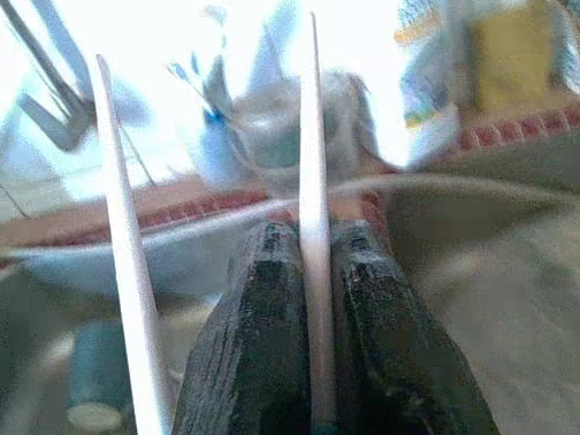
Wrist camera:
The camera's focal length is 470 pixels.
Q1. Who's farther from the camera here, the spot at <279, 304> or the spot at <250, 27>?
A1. the spot at <250, 27>

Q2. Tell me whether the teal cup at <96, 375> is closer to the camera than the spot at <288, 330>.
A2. no

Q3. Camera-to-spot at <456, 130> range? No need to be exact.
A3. 43 centimeters

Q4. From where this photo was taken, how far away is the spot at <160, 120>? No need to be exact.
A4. 51 centimeters

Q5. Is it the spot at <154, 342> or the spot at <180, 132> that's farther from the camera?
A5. the spot at <180, 132>

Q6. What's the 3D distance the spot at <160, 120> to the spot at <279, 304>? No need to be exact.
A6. 48 centimeters

